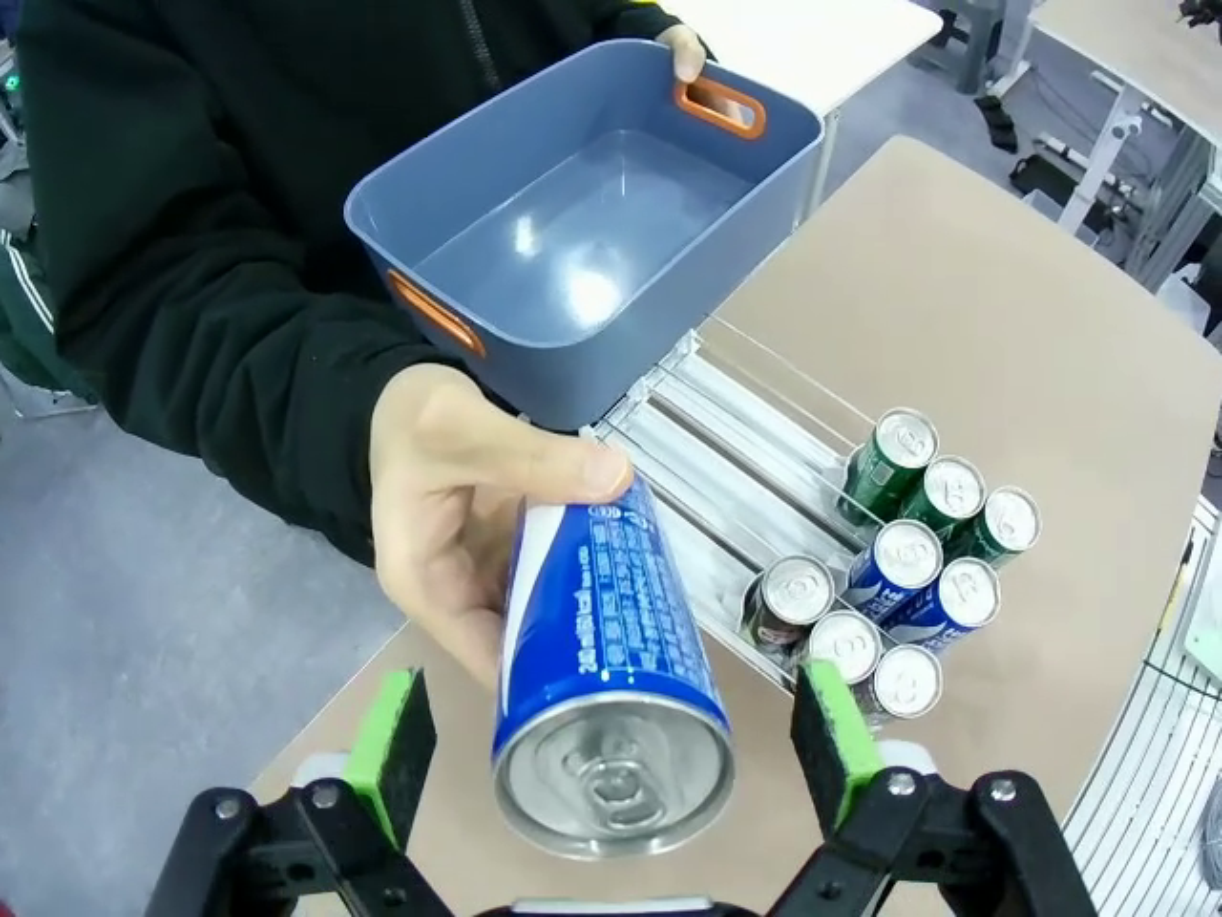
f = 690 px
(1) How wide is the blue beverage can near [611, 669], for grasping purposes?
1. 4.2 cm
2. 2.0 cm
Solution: 1
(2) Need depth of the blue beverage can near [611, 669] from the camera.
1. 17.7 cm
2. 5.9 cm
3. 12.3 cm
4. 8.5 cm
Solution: 3
